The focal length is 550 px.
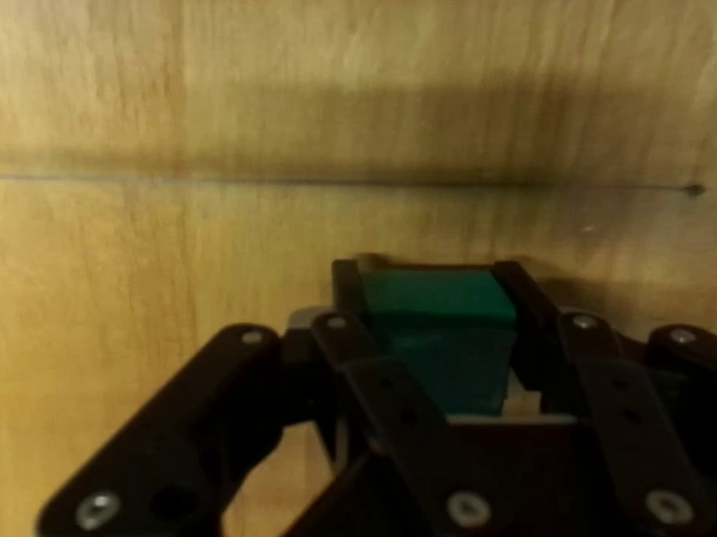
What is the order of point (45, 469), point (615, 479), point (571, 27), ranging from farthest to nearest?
1. point (45, 469)
2. point (571, 27)
3. point (615, 479)

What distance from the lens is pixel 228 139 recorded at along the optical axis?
160 mm

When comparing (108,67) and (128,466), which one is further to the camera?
(108,67)

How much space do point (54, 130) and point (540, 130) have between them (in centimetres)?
14.2

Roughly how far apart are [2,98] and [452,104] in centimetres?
13.1

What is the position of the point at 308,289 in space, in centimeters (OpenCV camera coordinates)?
(-1.6, 0.7, 17.6)

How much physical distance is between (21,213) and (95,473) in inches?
4.84

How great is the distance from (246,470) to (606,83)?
135mm

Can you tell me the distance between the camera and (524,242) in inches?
6.65

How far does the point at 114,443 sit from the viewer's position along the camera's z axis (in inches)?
3.35

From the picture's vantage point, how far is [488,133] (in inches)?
6.19

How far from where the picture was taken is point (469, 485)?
71 millimetres

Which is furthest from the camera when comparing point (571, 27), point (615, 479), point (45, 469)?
point (45, 469)

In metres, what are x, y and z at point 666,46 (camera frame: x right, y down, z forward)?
(0.081, -0.058, 0.148)

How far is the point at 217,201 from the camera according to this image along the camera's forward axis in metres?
0.166

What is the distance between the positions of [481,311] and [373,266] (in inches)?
1.60

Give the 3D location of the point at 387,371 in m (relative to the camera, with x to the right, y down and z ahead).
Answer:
(0.005, 0.019, 0.100)

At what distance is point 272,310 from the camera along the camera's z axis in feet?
0.589

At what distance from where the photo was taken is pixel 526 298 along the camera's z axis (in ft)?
0.481

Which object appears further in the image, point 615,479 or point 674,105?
point 674,105

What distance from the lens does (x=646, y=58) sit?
5.89 inches

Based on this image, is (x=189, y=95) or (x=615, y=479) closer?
(x=615, y=479)

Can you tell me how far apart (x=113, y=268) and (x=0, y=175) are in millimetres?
43
